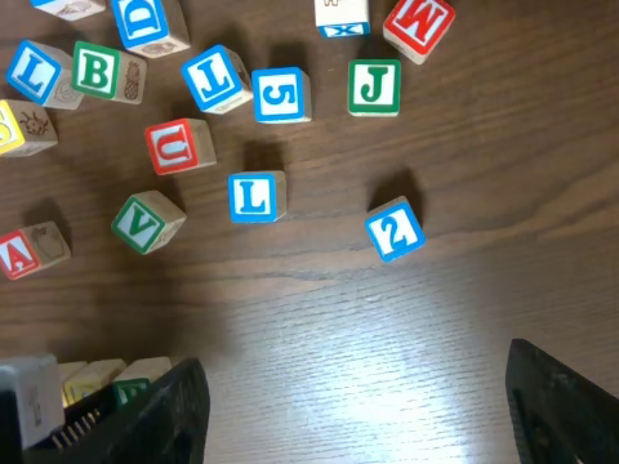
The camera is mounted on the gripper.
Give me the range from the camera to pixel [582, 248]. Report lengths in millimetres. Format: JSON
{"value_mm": 265}
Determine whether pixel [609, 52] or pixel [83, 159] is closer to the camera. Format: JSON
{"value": "pixel [609, 52]"}
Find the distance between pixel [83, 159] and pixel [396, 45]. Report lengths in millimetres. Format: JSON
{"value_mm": 234}
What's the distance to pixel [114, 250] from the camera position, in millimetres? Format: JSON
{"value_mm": 326}
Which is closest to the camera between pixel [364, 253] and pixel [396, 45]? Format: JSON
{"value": "pixel [396, 45]"}
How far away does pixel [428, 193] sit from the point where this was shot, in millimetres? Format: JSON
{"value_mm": 276}
